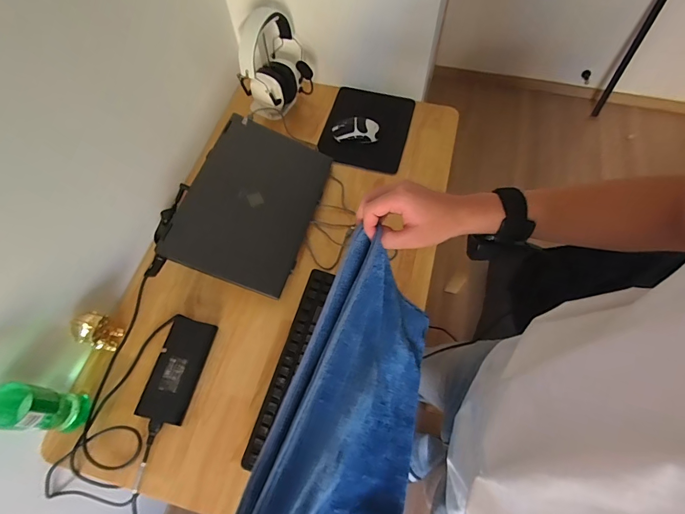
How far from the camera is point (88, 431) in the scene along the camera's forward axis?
649 mm

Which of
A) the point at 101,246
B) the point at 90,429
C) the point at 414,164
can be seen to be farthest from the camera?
the point at 414,164

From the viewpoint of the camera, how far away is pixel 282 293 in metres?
0.76

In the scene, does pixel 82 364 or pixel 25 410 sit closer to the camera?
pixel 25 410

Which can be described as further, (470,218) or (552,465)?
(470,218)

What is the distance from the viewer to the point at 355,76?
1.03 m

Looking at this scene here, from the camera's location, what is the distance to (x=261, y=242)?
0.78 m

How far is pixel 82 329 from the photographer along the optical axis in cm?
64.0

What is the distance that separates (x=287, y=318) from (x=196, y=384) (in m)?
0.20

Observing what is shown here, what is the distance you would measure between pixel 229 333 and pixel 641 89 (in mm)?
2651

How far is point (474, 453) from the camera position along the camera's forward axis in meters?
0.44

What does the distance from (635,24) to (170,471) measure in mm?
2772

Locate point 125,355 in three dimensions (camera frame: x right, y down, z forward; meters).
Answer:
(-0.422, 0.191, 0.737)

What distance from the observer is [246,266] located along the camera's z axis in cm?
73.8

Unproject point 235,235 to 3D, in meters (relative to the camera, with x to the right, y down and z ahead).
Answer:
(-0.214, -0.043, 0.756)

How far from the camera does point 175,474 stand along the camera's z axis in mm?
628

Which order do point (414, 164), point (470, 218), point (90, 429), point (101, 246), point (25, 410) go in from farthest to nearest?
1. point (414, 164)
2. point (101, 246)
3. point (90, 429)
4. point (25, 410)
5. point (470, 218)

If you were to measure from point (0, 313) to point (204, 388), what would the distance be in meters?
0.34

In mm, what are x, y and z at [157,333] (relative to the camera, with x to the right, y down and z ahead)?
(-353, 145, 723)

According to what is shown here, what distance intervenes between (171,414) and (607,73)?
2.71m

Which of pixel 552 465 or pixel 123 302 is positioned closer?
pixel 552 465

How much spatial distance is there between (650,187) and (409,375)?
17.30 inches

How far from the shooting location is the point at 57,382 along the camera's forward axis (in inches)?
26.24
